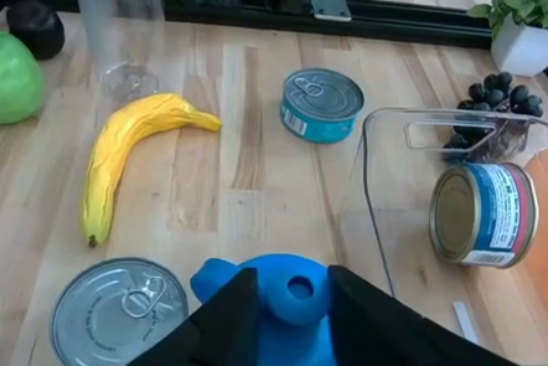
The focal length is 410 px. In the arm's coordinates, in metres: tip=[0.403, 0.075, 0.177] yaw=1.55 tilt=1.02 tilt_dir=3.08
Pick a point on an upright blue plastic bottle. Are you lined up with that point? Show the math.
Upright blue plastic bottle: at (283, 361)
Going straight down, the gripper lands at: (301, 289)
Offset right in the image ≈ -0.006 m
Offset up in the image ≈ -0.019 m
Image right, in the arm's axes = (cos(yaw), sin(yaw)) = (cos(1.55), sin(1.55)) = (0.021, 1.000)
Image up, in the arm's axes = (-sin(yaw), cos(yaw)) = (-1.000, 0.021)
Move = offset right × image right + offset up × image up = -0.006 × (0.021, 1.000) + (-0.019) × (-1.000, 0.021) = (0.019, -0.006) m
Target = tip + move = (0.403, 0.075) + (0.019, -0.006) = (0.422, 0.069) m
Length of the move = √(0.019² + (-0.006)²) = 0.01992 m
Lined up (within 0.02 m)? 0.01992 < 0.02, so yes
